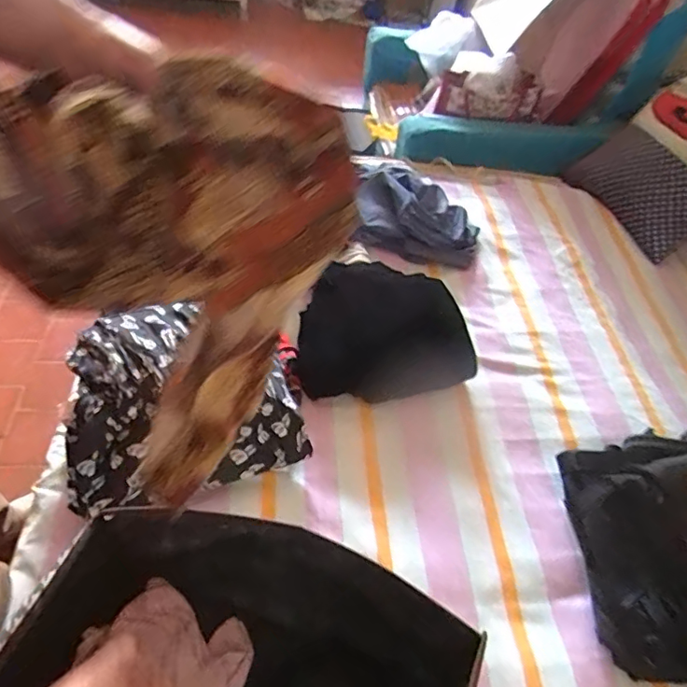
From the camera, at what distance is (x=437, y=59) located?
1.610 m

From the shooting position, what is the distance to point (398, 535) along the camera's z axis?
70.3 centimetres

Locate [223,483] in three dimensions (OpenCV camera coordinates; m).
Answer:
(-0.161, 0.188, 0.699)

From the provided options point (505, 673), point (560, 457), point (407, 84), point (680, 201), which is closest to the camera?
point (505, 673)

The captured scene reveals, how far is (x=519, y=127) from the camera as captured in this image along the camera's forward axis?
1378 mm

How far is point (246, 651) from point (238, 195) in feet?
1.619

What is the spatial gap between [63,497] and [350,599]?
0.410 m

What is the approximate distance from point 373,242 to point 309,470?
0.510m

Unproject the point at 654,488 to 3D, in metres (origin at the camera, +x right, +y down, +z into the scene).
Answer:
(0.401, 0.187, 0.657)

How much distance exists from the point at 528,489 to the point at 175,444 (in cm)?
53.0

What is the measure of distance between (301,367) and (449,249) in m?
0.405

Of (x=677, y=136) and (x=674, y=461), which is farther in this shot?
(x=677, y=136)

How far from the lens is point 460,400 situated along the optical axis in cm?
83.2

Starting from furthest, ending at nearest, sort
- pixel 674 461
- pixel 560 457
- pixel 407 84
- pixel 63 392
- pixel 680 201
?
pixel 407 84
pixel 63 392
pixel 680 201
pixel 560 457
pixel 674 461

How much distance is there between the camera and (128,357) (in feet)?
2.268

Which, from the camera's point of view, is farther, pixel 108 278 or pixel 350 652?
pixel 350 652

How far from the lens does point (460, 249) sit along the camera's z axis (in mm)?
1055

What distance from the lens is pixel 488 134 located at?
1.414 meters

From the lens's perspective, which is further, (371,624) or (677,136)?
(677,136)

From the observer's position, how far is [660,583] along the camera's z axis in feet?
2.005

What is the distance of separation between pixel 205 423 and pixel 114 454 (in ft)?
0.769

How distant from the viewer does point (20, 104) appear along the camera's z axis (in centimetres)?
33.6

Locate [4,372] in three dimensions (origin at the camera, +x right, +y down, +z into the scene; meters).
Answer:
(-0.899, 0.079, 1.403)
